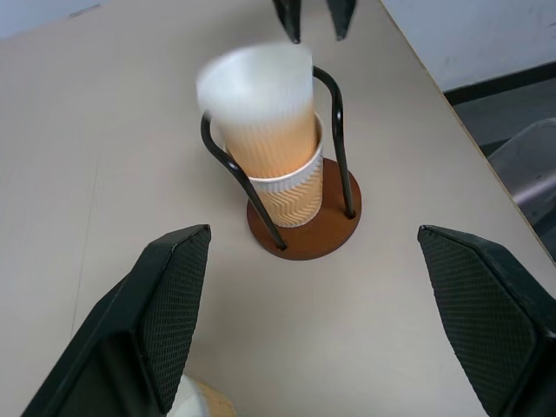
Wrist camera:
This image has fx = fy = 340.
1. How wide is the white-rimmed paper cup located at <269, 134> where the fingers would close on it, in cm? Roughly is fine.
Close to 6 centimeters.
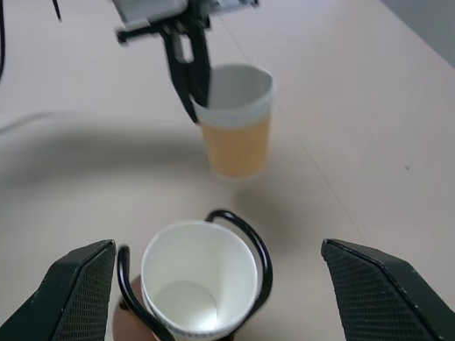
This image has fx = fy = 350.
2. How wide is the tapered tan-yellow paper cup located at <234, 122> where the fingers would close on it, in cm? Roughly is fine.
Close to 6 centimeters.
